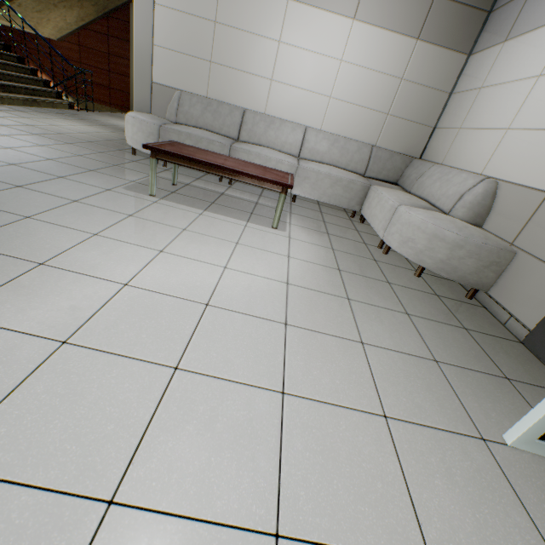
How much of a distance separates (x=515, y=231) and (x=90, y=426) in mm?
3523

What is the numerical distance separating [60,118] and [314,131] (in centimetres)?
533

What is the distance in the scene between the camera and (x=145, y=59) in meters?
4.38

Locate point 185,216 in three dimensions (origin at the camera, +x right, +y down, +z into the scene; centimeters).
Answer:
(-90, -57, 279)

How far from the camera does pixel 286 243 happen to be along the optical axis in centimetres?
286

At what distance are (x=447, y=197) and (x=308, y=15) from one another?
3.37 metres

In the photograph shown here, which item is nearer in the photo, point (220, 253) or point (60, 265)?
point (60, 265)

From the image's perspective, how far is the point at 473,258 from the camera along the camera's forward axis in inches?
101

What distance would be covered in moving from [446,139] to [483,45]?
125 cm

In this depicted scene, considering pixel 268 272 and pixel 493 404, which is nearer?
pixel 493 404

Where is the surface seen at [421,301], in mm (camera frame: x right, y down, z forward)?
(1344, 258, 2465)

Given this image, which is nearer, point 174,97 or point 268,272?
point 268,272

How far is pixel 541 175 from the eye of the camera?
2496 millimetres

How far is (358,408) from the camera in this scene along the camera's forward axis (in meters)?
1.29

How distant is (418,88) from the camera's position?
4.34m

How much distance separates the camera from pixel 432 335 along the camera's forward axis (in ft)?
6.61

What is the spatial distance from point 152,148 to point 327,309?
2379mm

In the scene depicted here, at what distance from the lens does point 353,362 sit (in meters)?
1.55

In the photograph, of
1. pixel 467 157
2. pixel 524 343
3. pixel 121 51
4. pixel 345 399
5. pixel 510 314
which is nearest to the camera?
pixel 345 399

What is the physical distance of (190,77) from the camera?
4.48m

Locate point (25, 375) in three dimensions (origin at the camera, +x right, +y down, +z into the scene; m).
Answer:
(-0.94, 0.39, 1.04)

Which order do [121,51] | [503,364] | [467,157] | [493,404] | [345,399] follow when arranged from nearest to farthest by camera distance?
[345,399]
[493,404]
[503,364]
[467,157]
[121,51]

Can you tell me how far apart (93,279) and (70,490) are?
3.65 ft
